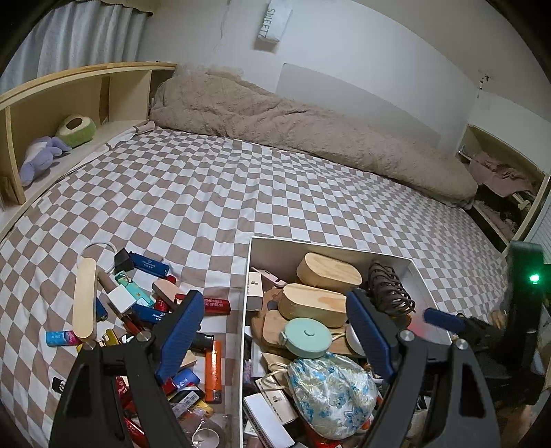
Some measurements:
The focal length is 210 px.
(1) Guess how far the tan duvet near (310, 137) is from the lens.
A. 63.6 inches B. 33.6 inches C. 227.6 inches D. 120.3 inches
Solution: B. 33.6 inches
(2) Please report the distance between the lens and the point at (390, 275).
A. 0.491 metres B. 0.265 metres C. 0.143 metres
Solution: B. 0.265 metres
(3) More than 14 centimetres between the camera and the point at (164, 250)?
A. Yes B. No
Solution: A. Yes
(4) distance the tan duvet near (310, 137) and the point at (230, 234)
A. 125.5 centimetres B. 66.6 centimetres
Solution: B. 66.6 centimetres
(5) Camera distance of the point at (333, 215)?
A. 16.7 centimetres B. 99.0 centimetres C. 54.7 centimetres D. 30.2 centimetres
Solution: C. 54.7 centimetres
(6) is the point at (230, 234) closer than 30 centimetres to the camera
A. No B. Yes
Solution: A. No
